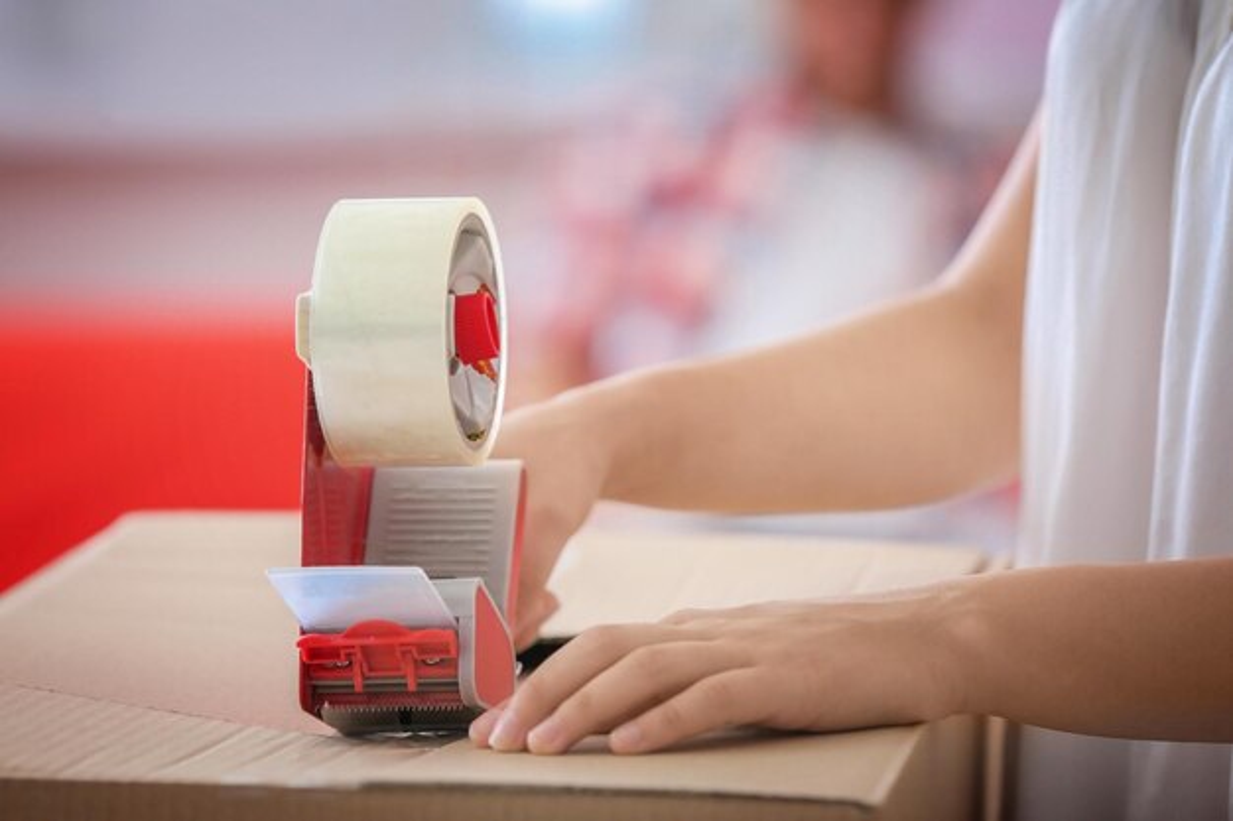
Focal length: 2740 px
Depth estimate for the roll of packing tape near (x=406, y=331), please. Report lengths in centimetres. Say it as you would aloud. Ninety-nine centimetres
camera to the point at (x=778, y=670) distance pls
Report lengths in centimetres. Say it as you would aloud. Ninety-eight centimetres
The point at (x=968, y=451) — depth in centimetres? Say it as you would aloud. One hundred thirty-seven centimetres
